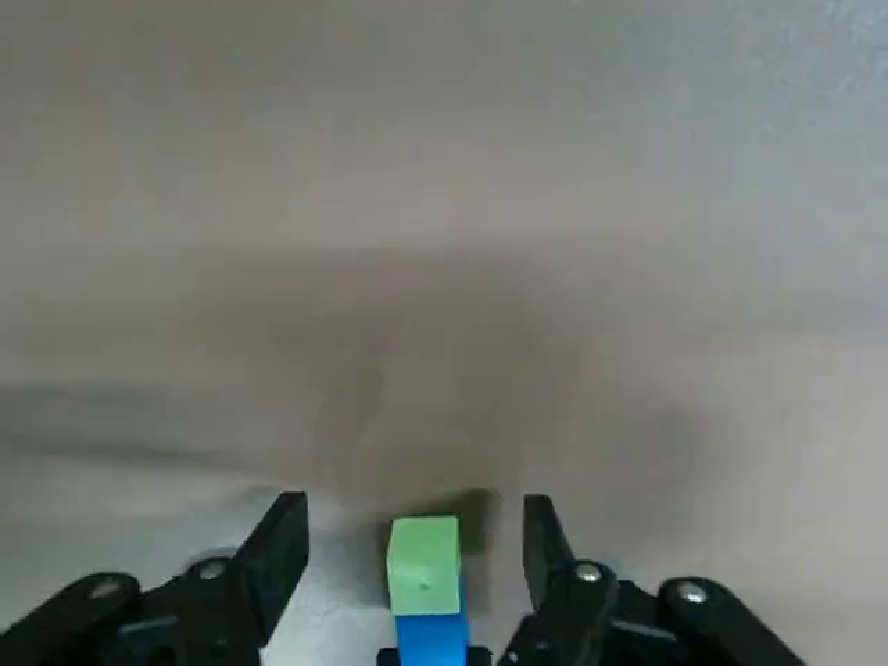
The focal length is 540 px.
Distance from the fingertips to the small green magnetic cube: 0.4 in.
